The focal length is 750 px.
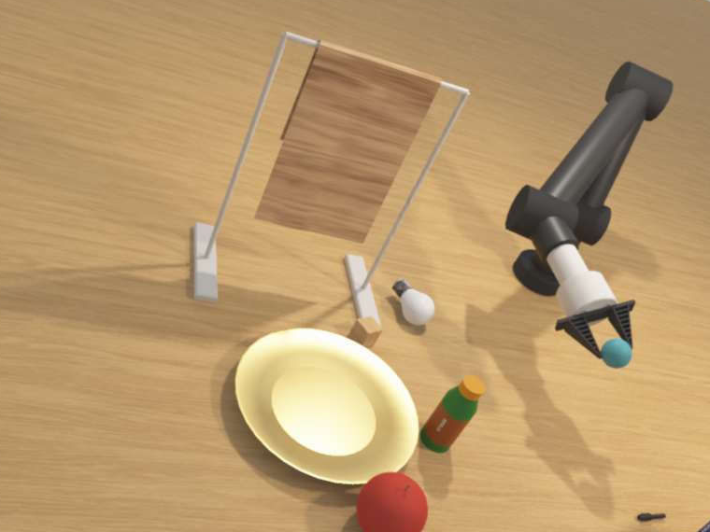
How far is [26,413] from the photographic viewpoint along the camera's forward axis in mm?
779

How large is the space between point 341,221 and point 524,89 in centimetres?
139.6

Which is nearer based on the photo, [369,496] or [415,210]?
[369,496]

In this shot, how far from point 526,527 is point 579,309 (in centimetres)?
29.4

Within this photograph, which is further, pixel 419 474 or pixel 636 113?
pixel 636 113

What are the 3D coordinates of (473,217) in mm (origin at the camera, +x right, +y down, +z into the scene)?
(237, -98, 1494)

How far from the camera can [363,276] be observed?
1.173 metres

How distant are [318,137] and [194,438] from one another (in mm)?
398

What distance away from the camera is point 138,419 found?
32.52 inches

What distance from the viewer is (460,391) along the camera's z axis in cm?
91.6

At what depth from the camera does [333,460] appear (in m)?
0.877

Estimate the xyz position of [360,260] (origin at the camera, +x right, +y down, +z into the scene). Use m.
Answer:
(0.008, -0.008, 1.203)

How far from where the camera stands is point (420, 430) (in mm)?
977

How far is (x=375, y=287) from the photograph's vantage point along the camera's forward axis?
1185mm

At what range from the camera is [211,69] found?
1541mm

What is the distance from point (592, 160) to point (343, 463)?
2.050ft

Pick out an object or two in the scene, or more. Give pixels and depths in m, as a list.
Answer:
- block (366, 330): 1.048 m
- plate (326, 405): 0.945 m
- ball (616, 353): 0.970 m
- bottle (452, 414): 0.922 m

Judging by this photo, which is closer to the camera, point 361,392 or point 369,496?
point 369,496
